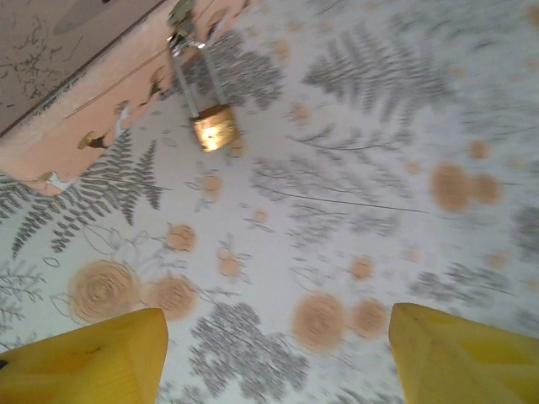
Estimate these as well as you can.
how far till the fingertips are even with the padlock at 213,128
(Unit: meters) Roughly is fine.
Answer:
0.15 m.
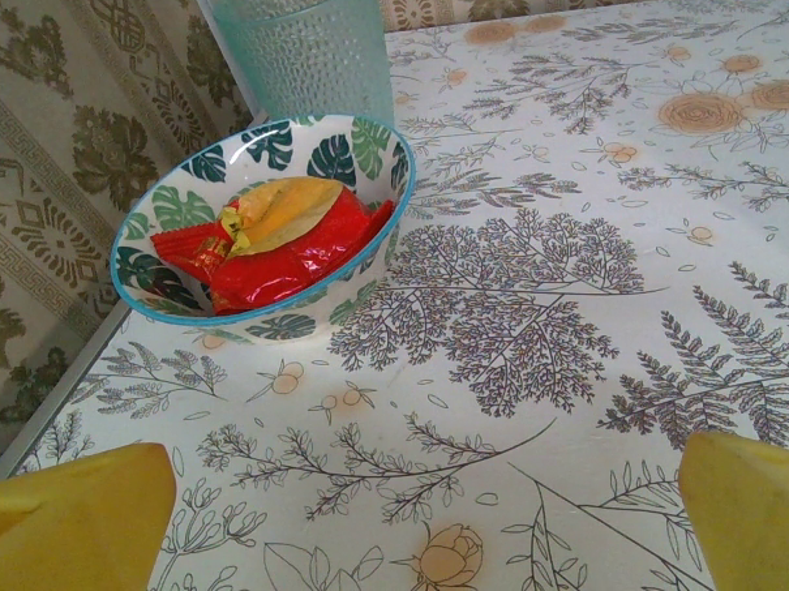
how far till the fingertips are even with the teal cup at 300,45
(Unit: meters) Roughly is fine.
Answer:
0.17 m.
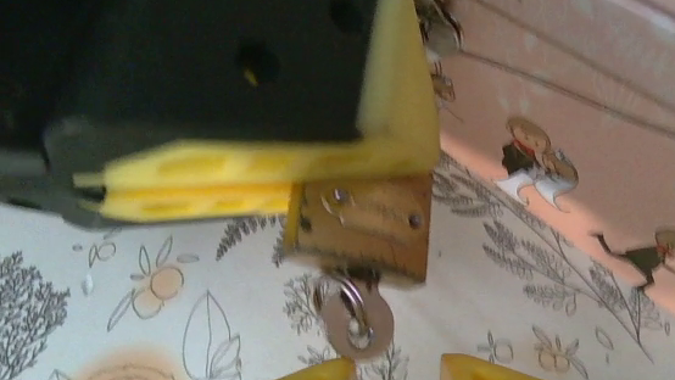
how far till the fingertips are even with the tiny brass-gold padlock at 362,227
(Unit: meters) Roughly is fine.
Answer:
0.01 m.
